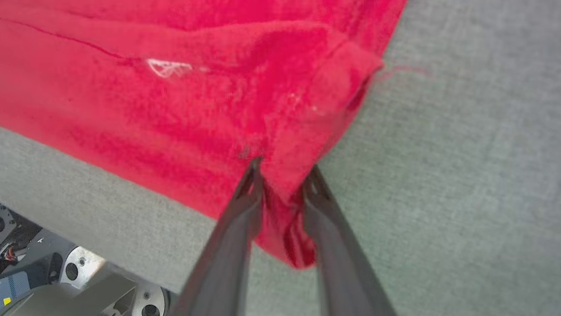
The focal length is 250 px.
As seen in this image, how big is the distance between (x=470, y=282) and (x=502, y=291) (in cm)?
1.3

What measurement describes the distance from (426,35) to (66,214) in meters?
0.20

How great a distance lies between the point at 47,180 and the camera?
0.13 metres

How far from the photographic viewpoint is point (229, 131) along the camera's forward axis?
10.2cm

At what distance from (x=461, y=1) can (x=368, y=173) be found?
0.07 m

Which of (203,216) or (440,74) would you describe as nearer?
(440,74)

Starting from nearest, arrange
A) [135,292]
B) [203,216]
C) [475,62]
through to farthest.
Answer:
[475,62] → [203,216] → [135,292]

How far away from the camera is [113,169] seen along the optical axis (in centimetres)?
11.7

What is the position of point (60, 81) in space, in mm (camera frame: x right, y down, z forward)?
(-108, -37, 114)

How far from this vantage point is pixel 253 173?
3.51 inches

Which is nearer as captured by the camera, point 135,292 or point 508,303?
point 508,303

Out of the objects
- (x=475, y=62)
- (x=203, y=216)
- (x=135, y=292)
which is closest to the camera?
(x=475, y=62)

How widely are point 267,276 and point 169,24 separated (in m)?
0.12

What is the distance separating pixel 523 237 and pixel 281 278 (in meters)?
0.10

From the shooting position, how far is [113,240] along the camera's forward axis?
0.13 m

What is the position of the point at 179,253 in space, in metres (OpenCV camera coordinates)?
(-0.050, 0.048, 0.124)

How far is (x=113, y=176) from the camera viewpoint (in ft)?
0.40

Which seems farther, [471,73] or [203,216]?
[203,216]

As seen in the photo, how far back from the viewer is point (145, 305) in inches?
13.69

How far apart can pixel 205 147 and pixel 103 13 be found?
7.8 centimetres

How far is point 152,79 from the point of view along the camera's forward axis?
0.347 ft

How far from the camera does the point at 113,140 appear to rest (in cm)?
11.4

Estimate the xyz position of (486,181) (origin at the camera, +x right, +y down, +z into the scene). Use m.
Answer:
(0.078, 0.009, 0.092)
